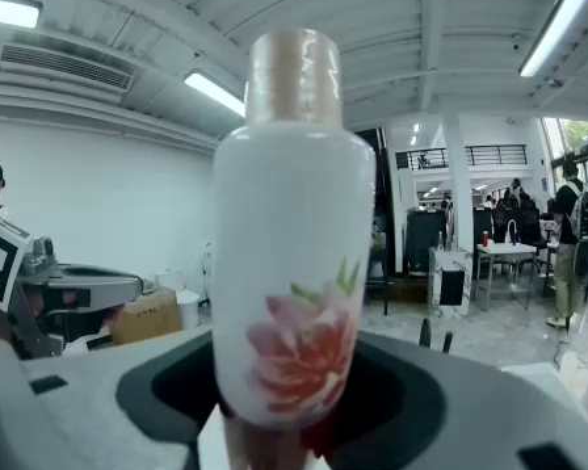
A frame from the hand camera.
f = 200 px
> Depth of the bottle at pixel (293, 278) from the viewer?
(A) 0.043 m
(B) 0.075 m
A
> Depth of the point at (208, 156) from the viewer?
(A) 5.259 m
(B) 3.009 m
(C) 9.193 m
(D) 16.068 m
B
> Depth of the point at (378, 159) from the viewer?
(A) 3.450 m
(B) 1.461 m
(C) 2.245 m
A
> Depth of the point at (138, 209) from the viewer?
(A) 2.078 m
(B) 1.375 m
A
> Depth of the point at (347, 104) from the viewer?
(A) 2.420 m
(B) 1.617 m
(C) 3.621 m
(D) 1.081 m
A
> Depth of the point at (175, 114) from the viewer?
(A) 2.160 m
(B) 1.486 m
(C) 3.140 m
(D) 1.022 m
A
